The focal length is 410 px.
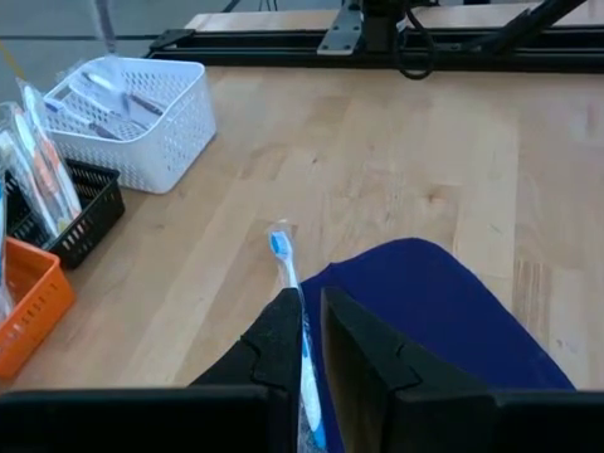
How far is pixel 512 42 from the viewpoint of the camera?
0.49 metres

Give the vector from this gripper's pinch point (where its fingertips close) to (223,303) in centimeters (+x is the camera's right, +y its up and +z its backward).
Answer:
(-7.1, -4.8, -24.5)

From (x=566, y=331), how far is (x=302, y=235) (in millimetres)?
218

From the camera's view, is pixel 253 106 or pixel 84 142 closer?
pixel 84 142

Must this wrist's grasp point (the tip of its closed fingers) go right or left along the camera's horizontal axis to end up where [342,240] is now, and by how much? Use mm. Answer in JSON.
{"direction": "right", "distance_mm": 36}

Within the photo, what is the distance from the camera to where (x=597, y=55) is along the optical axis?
18.82 inches

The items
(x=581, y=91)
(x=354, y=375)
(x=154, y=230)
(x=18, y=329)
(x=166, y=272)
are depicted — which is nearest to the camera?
(x=354, y=375)

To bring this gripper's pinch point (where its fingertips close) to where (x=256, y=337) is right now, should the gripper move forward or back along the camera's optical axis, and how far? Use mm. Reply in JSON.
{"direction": "back", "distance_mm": 35}

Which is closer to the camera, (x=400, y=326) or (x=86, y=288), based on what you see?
(x=400, y=326)

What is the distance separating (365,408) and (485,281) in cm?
29.9

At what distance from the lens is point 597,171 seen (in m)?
0.40

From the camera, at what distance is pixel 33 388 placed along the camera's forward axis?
323mm

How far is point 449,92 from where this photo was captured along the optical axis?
0.50 meters

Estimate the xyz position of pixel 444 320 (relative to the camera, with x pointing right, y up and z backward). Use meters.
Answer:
(0.108, -0.072, -0.319)

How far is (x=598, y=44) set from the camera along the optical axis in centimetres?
50.2

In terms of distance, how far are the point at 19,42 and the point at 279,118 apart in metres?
3.74

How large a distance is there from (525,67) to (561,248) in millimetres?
263

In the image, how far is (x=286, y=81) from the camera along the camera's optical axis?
1.884ft

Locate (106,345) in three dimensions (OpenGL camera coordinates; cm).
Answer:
(-17.2, -10.4, -34.2)

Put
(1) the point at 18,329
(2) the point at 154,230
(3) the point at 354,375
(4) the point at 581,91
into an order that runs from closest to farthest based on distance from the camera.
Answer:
1. (3) the point at 354,375
2. (1) the point at 18,329
3. (2) the point at 154,230
4. (4) the point at 581,91

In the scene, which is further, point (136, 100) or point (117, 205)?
point (136, 100)

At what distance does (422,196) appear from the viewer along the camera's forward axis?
1.326 feet

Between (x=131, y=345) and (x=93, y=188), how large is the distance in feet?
0.66

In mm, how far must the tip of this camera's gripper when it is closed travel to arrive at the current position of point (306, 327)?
226

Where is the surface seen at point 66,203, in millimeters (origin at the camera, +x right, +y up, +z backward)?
(-243, 24, -400)

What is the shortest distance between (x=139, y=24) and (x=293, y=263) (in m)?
3.31

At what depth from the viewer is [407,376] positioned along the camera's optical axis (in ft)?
0.20
